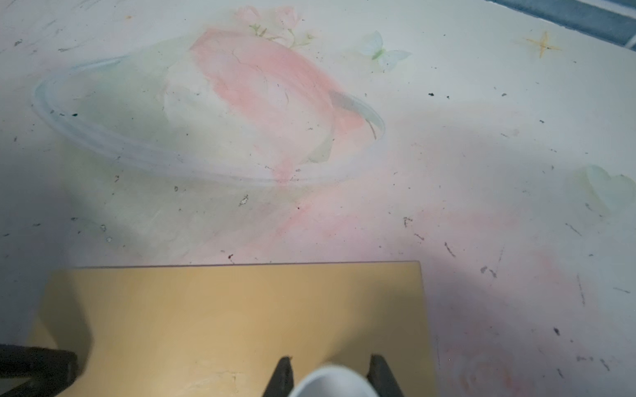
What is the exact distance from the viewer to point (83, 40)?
0.845ft

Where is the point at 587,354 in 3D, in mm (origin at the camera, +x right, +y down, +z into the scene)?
(150, 82, 146)

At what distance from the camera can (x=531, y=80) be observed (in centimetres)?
23.4

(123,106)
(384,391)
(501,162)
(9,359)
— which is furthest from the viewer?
(123,106)

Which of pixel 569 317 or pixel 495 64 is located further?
pixel 495 64

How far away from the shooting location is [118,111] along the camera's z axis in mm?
223

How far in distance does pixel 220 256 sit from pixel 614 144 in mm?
296

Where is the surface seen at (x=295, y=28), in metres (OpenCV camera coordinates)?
(-0.020, -0.145, 0.263)

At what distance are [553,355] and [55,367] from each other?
0.845 ft

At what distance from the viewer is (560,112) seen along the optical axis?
219mm

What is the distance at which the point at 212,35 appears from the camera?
0.260 m

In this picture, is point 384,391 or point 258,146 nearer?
point 384,391

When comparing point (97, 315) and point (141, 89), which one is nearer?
point (97, 315)

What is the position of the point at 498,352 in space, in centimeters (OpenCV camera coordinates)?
(10.0, 8.0, 14.7)

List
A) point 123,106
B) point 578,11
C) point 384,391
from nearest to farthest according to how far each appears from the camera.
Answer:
point 384,391
point 123,106
point 578,11

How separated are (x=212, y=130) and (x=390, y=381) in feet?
0.640

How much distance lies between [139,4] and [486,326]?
0.379 metres

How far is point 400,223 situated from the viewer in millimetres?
180

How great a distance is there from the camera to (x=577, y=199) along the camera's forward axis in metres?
0.186

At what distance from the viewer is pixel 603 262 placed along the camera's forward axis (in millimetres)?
167

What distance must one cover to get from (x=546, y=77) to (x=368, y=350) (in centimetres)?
25.6

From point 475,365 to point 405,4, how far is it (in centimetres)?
29.3

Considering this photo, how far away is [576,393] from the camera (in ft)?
0.452
